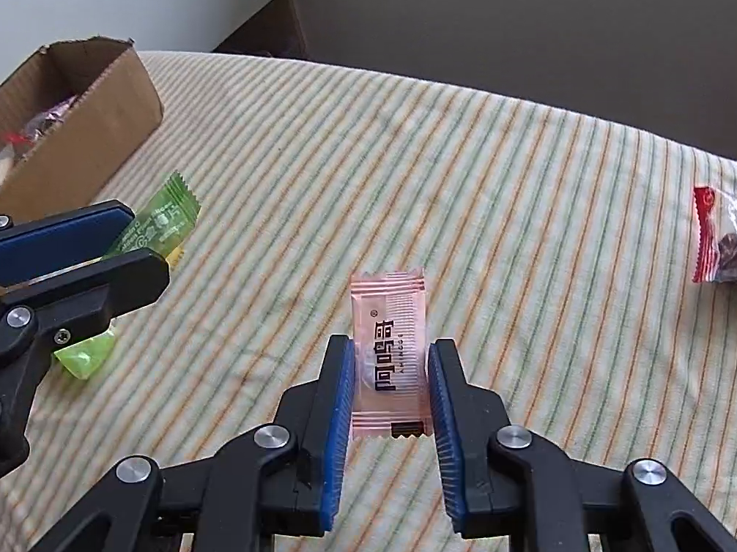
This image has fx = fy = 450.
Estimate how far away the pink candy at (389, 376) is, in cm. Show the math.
True span ≈ 4.6 cm
Edges: (386, 272), (391, 434)
Span in pixels = √((391 - 386)² + (434 - 272)²) = 162 px
Depth = focal length · true span / span in pixels = 450 · 4.6 / 162 = 12.8 cm
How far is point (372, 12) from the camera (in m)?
0.703
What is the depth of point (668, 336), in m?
0.167
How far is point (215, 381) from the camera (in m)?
0.180
